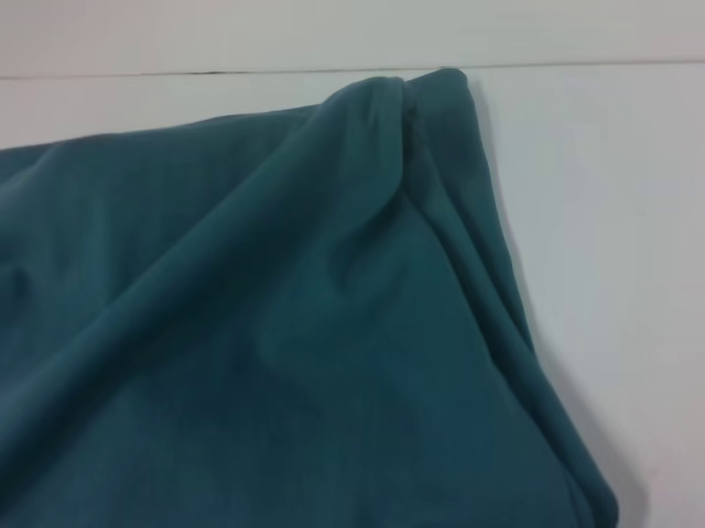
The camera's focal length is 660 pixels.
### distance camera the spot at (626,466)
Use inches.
approx. 8.1 inches

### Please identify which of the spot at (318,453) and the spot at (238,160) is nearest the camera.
the spot at (318,453)

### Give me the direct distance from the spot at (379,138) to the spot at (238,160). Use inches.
approx. 2.4 inches

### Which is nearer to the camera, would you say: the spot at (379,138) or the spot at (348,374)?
the spot at (348,374)

